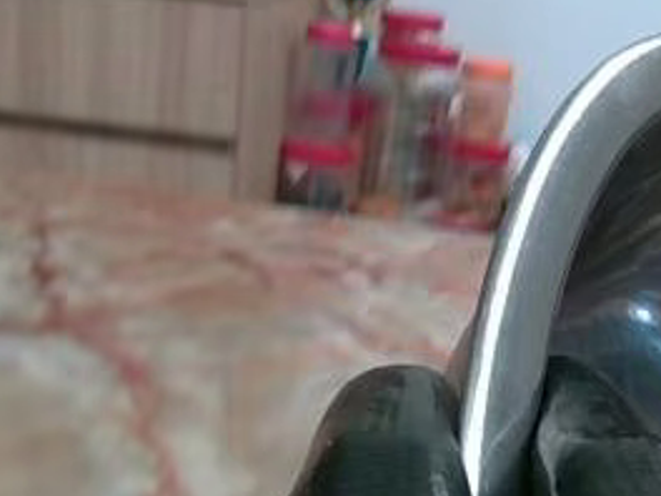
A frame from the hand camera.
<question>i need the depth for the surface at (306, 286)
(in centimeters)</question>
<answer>71 centimeters</answer>
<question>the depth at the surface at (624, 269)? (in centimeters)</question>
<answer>16 centimeters</answer>
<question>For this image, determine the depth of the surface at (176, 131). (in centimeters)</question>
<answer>119 centimeters</answer>
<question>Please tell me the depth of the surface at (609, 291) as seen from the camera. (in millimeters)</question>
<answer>156 millimeters</answer>
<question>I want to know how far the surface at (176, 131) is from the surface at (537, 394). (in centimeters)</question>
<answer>113 centimeters</answer>
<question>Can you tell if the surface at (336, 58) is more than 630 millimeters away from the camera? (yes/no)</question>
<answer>Yes</answer>
